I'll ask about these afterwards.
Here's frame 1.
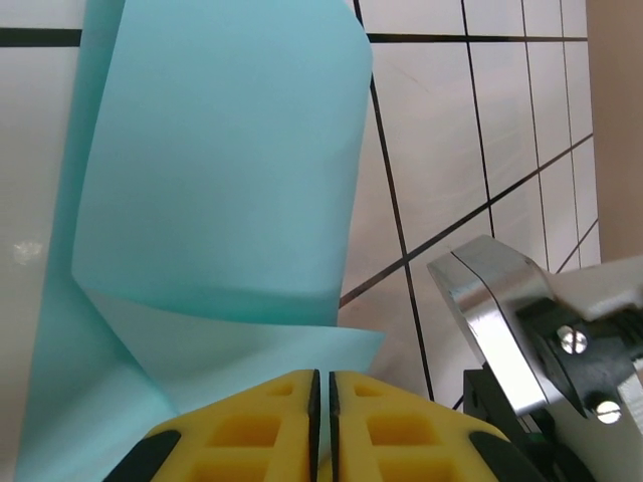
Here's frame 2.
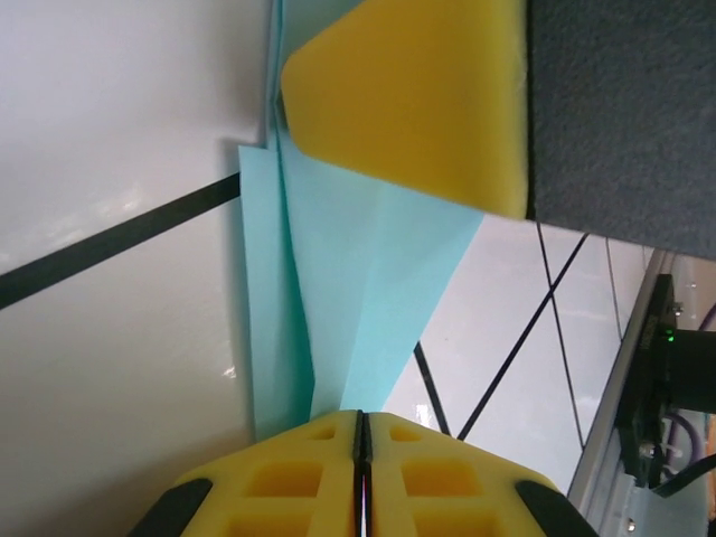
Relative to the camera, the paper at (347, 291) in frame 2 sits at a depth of 10.2 cm.
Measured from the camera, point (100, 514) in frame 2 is 6.6 cm away.
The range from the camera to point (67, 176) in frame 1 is 9.4 cm.
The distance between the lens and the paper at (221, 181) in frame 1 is 12.2 cm.
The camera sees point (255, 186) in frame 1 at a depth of 13.1 cm.
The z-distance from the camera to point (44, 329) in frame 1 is 9.1 cm.
